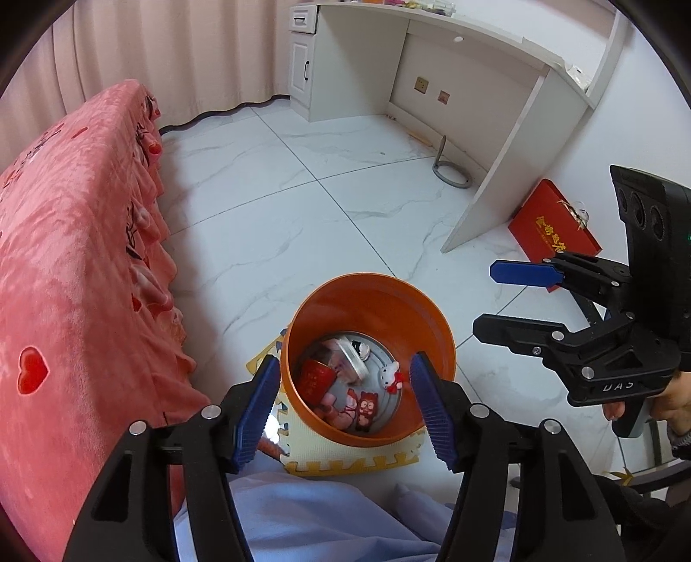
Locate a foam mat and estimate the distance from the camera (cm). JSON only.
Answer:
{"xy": [345, 453], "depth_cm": 49.1}

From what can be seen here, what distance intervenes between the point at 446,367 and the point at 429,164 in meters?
1.139

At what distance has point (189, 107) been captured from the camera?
1.060 metres

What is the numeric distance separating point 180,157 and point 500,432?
1469mm

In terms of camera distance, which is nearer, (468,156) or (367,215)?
(367,215)

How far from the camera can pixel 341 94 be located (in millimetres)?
1144

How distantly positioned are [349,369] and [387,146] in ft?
3.717

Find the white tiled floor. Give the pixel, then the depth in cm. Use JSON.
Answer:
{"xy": [302, 207], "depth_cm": 89.3}

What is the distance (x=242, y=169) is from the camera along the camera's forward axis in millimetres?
972

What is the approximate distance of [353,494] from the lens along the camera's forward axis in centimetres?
26.7

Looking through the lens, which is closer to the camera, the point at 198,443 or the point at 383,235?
the point at 198,443

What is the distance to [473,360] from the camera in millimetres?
698

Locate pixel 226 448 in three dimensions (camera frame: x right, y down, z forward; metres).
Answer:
(-0.035, 0.045, 0.064)

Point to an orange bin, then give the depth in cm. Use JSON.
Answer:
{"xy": [367, 359], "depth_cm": 55.6}

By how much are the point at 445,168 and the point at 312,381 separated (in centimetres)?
117.3

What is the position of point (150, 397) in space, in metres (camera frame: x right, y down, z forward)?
(-0.241, 0.125, 0.251)

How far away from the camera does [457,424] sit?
0.072 meters

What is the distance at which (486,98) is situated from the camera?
844mm

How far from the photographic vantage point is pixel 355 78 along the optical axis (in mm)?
1085

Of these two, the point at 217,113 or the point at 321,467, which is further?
the point at 217,113
